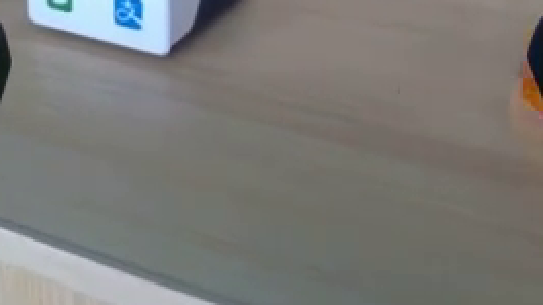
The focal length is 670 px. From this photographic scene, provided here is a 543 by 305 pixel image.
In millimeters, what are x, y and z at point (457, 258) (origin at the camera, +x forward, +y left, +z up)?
(247, -65, -37)

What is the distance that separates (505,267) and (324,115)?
0.106m

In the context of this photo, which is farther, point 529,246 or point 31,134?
point 31,134

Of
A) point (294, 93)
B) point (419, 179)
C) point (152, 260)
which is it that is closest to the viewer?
point (152, 260)

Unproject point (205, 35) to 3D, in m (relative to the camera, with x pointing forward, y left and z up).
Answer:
(0.373, 0.038, 0.066)

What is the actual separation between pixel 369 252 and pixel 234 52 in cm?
15.5

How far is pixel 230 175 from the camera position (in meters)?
0.277

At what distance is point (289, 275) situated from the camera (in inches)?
9.36

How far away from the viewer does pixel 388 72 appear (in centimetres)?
34.9

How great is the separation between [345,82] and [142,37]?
10.8 centimetres

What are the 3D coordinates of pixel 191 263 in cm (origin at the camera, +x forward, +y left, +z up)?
(23.9, 2.9, -3.8)

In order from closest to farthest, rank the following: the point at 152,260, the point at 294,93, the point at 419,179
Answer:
the point at 152,260, the point at 419,179, the point at 294,93

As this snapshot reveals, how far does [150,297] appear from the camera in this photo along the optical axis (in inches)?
9.08

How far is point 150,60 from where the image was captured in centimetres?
34.9

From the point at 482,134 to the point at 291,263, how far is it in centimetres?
12.0

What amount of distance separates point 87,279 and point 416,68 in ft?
0.667

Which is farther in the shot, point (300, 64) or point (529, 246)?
point (300, 64)

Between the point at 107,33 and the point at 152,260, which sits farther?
the point at 107,33

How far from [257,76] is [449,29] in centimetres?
12.7

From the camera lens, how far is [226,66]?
1.137 ft

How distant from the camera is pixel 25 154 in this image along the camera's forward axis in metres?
0.282

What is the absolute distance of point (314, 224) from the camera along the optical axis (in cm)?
25.7

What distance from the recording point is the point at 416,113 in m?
0.318
